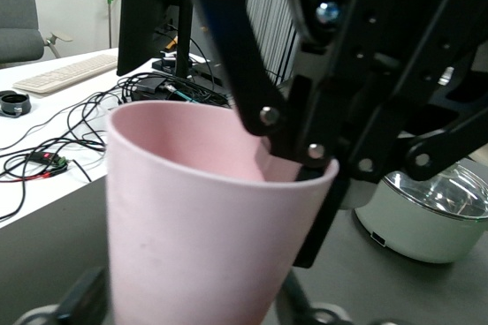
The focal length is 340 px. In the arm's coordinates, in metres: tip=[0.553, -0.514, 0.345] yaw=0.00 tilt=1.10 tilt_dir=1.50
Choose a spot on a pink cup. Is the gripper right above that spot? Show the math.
Pink cup: at (207, 235)
Going straight down, the gripper lands at: (191, 292)
Gap right in the image ≈ -0.002 m
Gap up in the image ≈ -0.036 m (measured parallel to the ground, though from here the point appears above the landing spot)
Image right, in the arm's axes = (cos(yaw), sin(yaw)) = (cos(0.00), sin(0.00)) = (1.000, 0.000)
Image up, in the arm's axes = (-sin(yaw), cos(yaw)) = (0.000, 1.000)
Move = gap right × image right + gap up × image up = -0.002 × (1.000, 0.000) + (-0.036) × (0.000, 1.000) = (-0.002, -0.036) m
New position = tip + move = (0.553, -0.514) + (-0.002, -0.036) = (0.551, -0.550) m
Length of the move = √((-0.002)² + (-0.036)²) = 0.036 m
Lined up (within 0.02 m)? 0.036 ≥ 0.02, so no
